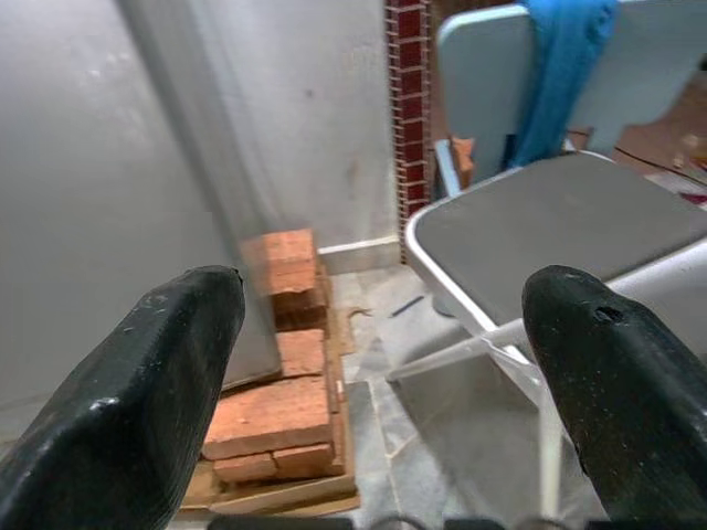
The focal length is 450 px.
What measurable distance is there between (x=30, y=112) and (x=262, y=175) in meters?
0.591

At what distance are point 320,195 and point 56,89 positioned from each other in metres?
0.671

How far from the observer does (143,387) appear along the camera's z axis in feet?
0.195

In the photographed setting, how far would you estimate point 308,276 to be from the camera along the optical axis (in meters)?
0.914

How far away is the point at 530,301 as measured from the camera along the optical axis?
0.330 feet

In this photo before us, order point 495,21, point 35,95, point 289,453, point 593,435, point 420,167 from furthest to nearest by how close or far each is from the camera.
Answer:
point 420,167
point 289,453
point 495,21
point 35,95
point 593,435

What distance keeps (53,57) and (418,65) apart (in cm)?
62.5

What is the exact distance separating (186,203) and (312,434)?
1.278ft

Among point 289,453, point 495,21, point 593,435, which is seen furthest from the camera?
point 289,453

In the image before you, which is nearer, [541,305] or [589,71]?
[541,305]

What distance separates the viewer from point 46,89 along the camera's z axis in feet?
1.190

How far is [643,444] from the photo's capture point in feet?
0.212

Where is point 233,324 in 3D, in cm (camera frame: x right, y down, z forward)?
(-2.7, 1.3, 9.8)

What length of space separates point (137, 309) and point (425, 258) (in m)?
0.505

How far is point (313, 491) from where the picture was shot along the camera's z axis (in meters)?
0.720

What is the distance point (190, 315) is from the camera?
0.241 feet

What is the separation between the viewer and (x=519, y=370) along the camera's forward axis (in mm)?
462

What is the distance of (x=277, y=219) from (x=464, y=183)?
43.4 cm

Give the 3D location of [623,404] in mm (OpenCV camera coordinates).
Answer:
(41, 22, 68)

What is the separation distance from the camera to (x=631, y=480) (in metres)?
0.068

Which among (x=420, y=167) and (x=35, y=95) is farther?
(x=420, y=167)

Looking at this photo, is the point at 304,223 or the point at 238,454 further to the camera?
the point at 304,223

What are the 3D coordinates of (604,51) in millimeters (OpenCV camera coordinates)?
(317, -272, 574)
